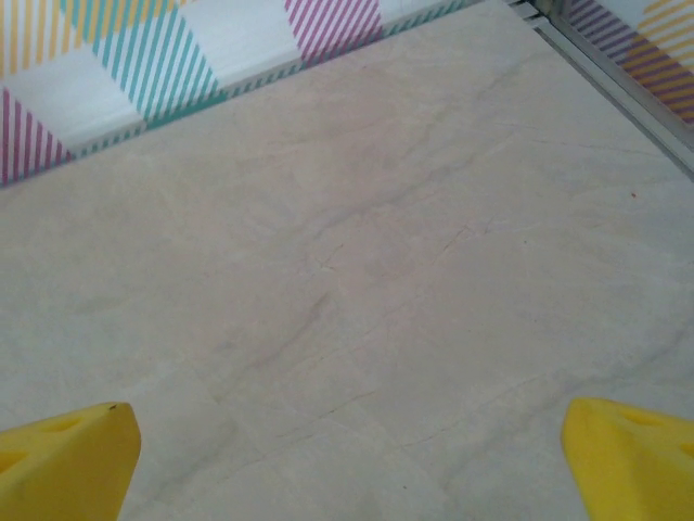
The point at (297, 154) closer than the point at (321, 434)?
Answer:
no
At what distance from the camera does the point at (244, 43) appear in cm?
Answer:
40.6
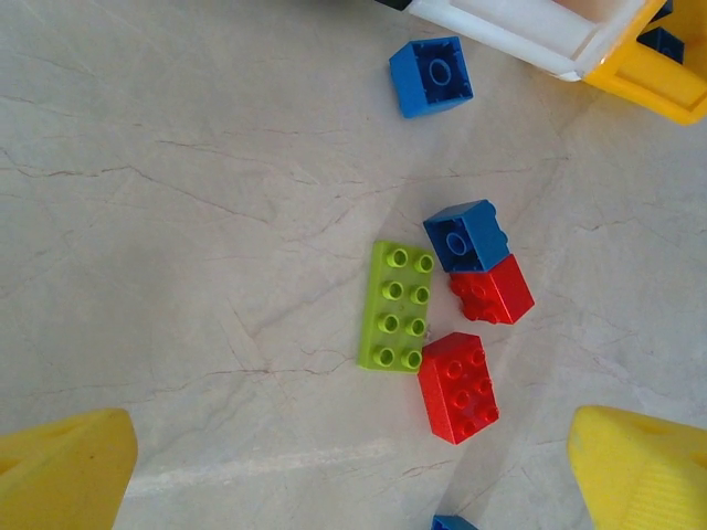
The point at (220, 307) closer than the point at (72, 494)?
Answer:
no
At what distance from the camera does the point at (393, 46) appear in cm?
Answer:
22.8
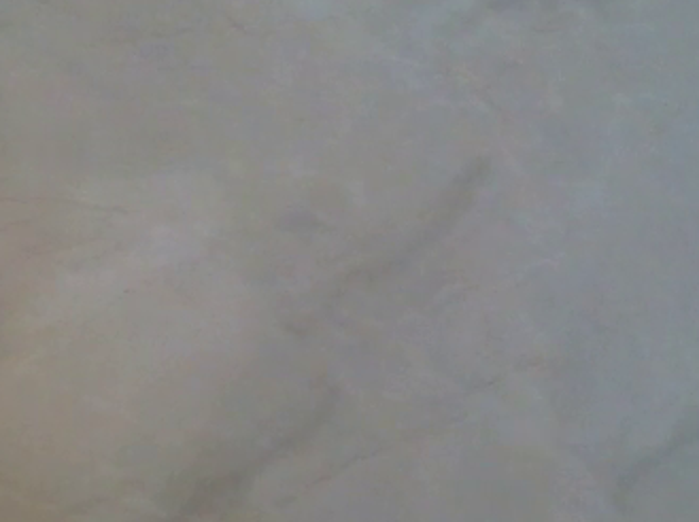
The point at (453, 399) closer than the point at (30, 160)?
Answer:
no
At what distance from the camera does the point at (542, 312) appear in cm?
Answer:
29.9
